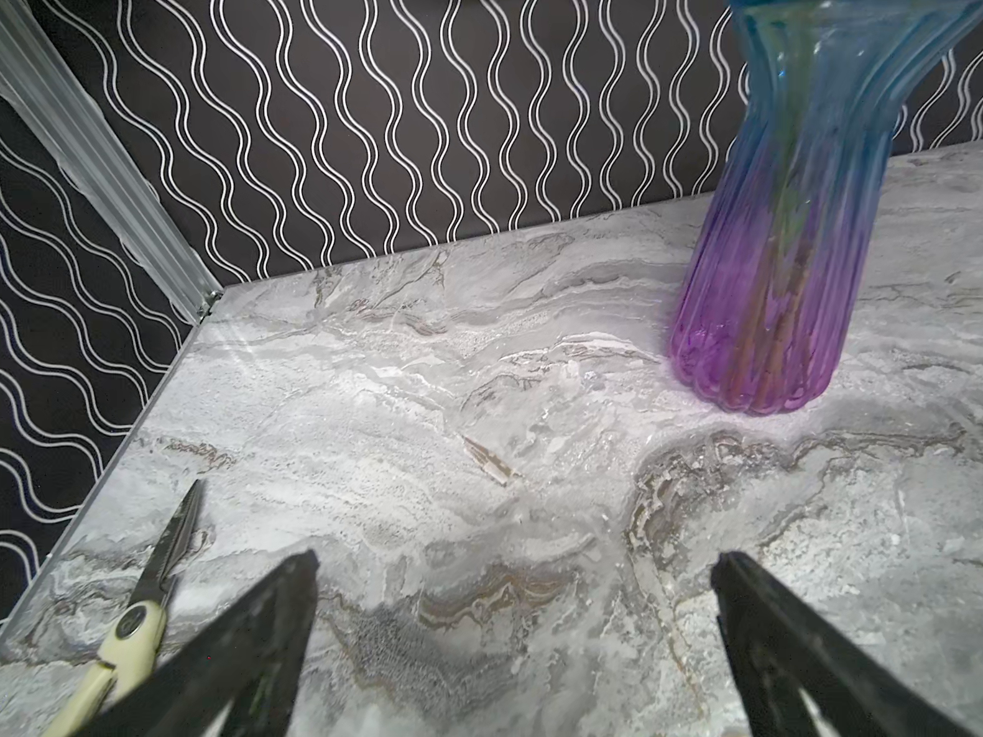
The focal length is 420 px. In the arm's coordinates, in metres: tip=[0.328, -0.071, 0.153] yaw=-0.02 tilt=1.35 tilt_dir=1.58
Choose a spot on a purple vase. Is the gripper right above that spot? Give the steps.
Purple vase: at (842, 51)
Where the gripper would land: (557, 728)
Offset right in the image ≈ 0.134 m
Offset up in the image ≈ 0.144 m
Image right, in the arm's axes = (cos(yaw), sin(yaw)) = (cos(-0.02), sin(-0.02)) = (1.000, -0.020)
Image up, in the arm's axes = (-sin(yaw), cos(yaw)) = (0.020, 1.000)
Move = offset right * image right + offset up * image up = 0.134 * (1.000, -0.020) + 0.144 * (0.020, 1.000) = (0.137, 0.141) m
Goal = tip + move = (0.328, -0.071) + (0.137, 0.141) = (0.465, 0.070) m
Length of the move = sqrt(0.137^2 + 0.141^2) = 0.197 m
Lined up (within 0.02 m)? 0.197 >= 0.02, so no
